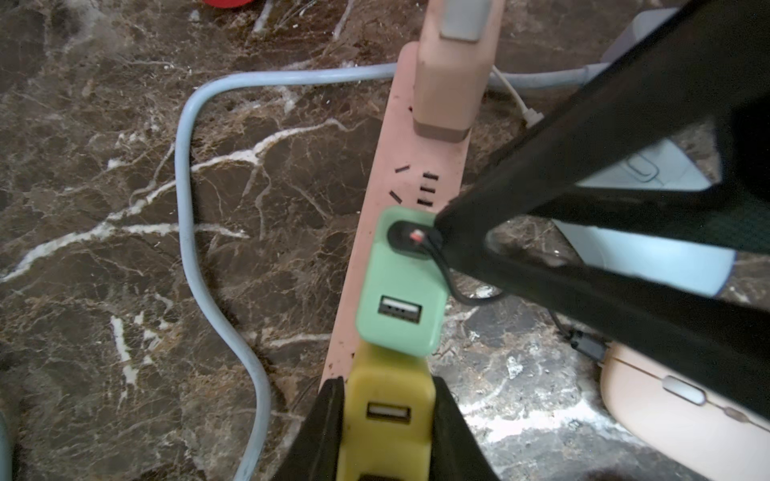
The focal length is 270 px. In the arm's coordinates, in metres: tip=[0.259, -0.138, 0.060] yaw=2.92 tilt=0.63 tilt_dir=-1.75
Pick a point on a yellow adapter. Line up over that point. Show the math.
Yellow adapter: pixel (385, 441)
Going straight down, the gripper lands at: (381, 393)
Gap right in the picture ≈ 0.002 m
Gap up in the picture ≈ -0.004 m
Picture right, in the arm's axes = (cos(yaw), sin(yaw)) = (cos(2.92), sin(2.92)) = (-0.976, 0.220)
Picture up, in the arm's axes = (-sin(yaw), cos(yaw)) = (-0.220, -0.976)
Move = gap right × picture right + gap up × picture up = 0.002 × (-0.976, 0.220) + (-0.004) × (-0.220, -0.976) = (-0.001, 0.004) m
Goal = tip + move = (0.259, -0.138) + (-0.001, 0.004) = (0.258, -0.134) m
Distance to move = √((-0.001)² + 0.004²) = 0.004 m
Lined up before moving (within 0.02 m)? 0.004 < 0.02, so yes
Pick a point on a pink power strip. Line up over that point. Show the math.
Pink power strip: pixel (420, 178)
Going straight down, the gripper lands at: (381, 393)
Gap right in the picture ≈ 0.019 m
Gap up in the picture ≈ 0.083 m
Picture right, in the arm's axes = (cos(yaw), sin(yaw)) = (cos(2.92), sin(2.92)) = (-0.976, 0.220)
Picture up, in the arm's axes = (-sin(yaw), cos(yaw)) = (-0.220, -0.976)
Move = gap right × picture right + gap up × picture up = 0.019 × (-0.976, 0.220) + 0.083 × (-0.220, -0.976) = (-0.037, -0.077) m
Goal = tip + move = (0.259, -0.138) + (-0.037, -0.077) = (0.222, -0.215) m
Distance to move = √((-0.037)² + (-0.077)²) = 0.085 m
Lined up before moving (within 0.02 m)? 0.085 ≥ 0.02, so no
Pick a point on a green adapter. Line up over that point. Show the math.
Green adapter: pixel (400, 291)
Going straight down, the gripper lands at: (381, 393)
Gap right in the picture ≈ 0.007 m
Gap up in the picture ≈ 0.034 m
Picture right, in the arm's axes = (cos(yaw), sin(yaw)) = (cos(2.92), sin(2.92)) = (-0.976, 0.220)
Picture up, in the arm's axes = (-sin(yaw), cos(yaw)) = (-0.220, -0.976)
Move = gap right × picture right + gap up × picture up = 0.007 × (-0.976, 0.220) + 0.034 × (-0.220, -0.976) = (-0.014, -0.032) m
Goal = tip + move = (0.259, -0.138) + (-0.014, -0.032) = (0.245, -0.170) m
Distance to move = √((-0.014)² + (-0.032)²) = 0.035 m
Lined up before moving (within 0.02 m)? 0.035 ≥ 0.02, so no
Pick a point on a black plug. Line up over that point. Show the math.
Black plug: pixel (407, 243)
Going straight down, the gripper lands at: (381, 393)
Gap right in the picture ≈ 0.008 m
Gap up in the picture ≈ 0.047 m
Picture right, in the arm's axes = (cos(yaw), sin(yaw)) = (cos(2.92), sin(2.92)) = (-0.976, 0.220)
Picture up, in the arm's axes = (-sin(yaw), cos(yaw)) = (-0.220, -0.976)
Move = gap right × picture right + gap up × picture up = 0.008 × (-0.976, 0.220) + 0.047 × (-0.220, -0.976) = (-0.018, -0.044) m
Goal = tip + move = (0.259, -0.138) + (-0.018, -0.044) = (0.241, -0.182) m
Distance to move = √((-0.018)² + (-0.044)²) = 0.048 m
Lined up before moving (within 0.02 m)? 0.048 ≥ 0.02, so no
